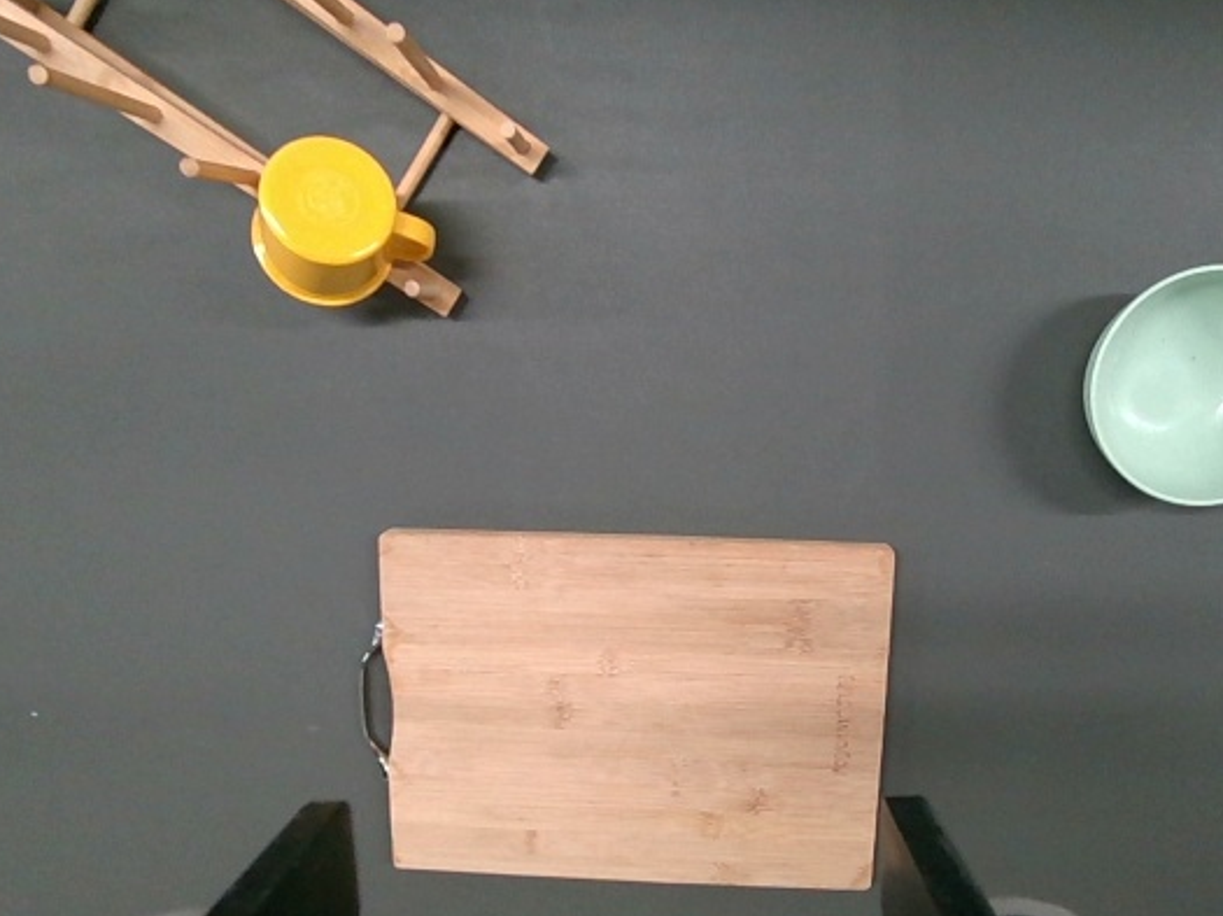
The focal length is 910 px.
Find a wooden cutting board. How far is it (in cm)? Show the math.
Pixel: (653, 709)
Opposite edges: (395, 699), (884, 717)
Size in the image = sqrt((884 - 395)^2 + (717 - 699)^2) = 489 px
True size: about 32.3 cm
Depth = focal length * true size / size in the image = 910 * 32.3 / 489 = 60.1 cm
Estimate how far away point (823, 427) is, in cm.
57.0
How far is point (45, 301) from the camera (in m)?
0.575
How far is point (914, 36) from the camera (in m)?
0.528
